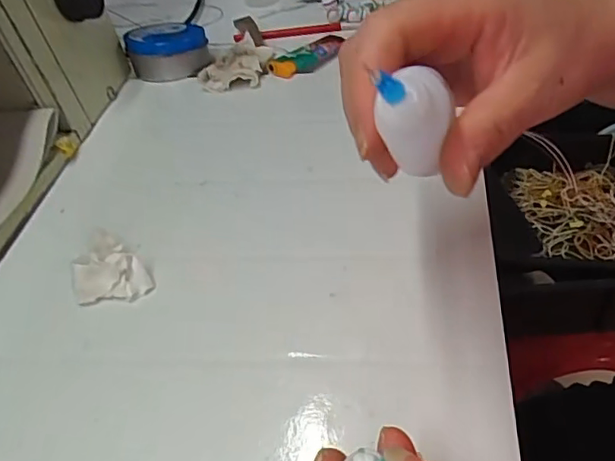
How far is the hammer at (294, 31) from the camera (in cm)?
51.4
